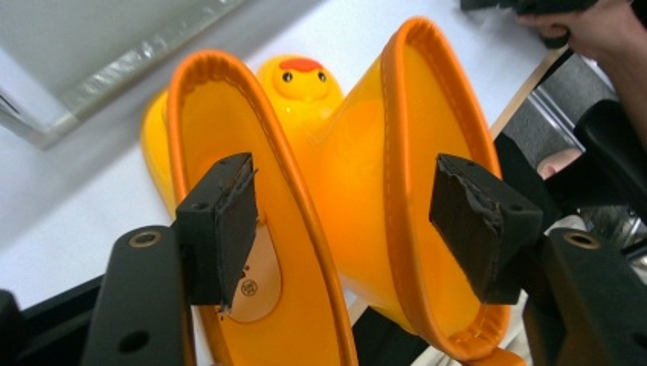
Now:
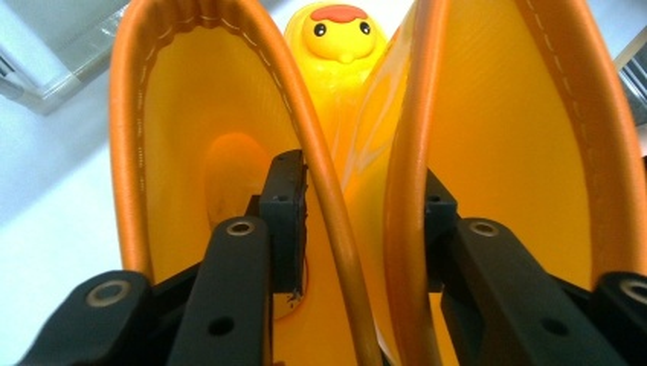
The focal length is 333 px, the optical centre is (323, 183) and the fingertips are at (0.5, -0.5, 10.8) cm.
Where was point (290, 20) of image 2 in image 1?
[261, 67]
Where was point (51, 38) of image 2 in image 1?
[52, 85]
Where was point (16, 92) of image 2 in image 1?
[25, 129]
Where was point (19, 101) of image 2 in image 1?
[24, 137]
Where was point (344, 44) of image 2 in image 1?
[306, 89]
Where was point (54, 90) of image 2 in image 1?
[55, 128]
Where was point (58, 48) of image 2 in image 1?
[59, 93]
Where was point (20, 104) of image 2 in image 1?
[25, 140]
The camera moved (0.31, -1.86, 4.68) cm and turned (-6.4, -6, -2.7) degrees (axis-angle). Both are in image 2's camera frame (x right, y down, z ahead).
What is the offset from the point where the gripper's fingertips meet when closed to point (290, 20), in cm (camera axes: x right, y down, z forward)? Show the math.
Match in image 1: (261, 67)
Lens distortion: small, but the point shifts too little to triangulate reliably
Depth by eye ~ 23.4 cm
Right of the camera = (x - centre x) * depth / focal length = (290 - 323) * 23.4 / 333 = -2.3 cm
Down from the camera = (y - centre y) * depth / focal length = (20 - 183) * 23.4 / 333 = -11.5 cm
Offset = (right, down, depth) - fingertips = (-2.3, -11.5, 23.4) - (0.5, -0.5, 10.8) = (-2.8, -11.0, 12.6) cm
Between the fingers? no
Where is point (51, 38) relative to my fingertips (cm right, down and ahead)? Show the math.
Match in image 1: (52, 85)
Lens distortion: small
With the camera's turn undone = (52, 85) rotated by (6.4, 6, 2.7) degrees = (102, 41)
Shift in x = 102 - 51 = 51 px
Pixels from centre = 102 - 323 = -221 px
Depth = (focal length * move right - pixels from centre * move ahead) / shift = (333 * 0.31 - (-221) * 4.68) / 51 = (103.23 - (-1034.28)) / 51 = 1137.51 / 51 = 22.3 cm
Right of the camera ~ -18.5 cm
Down from the camera ~ -9.8 cm
Offset = (right, down, depth) - fingertips = (-18.5, -9.8, 22.3) - (0.5, -0.5, 10.8) = (-19.0, -9.3, 11.5) cm
Between the fingers? no
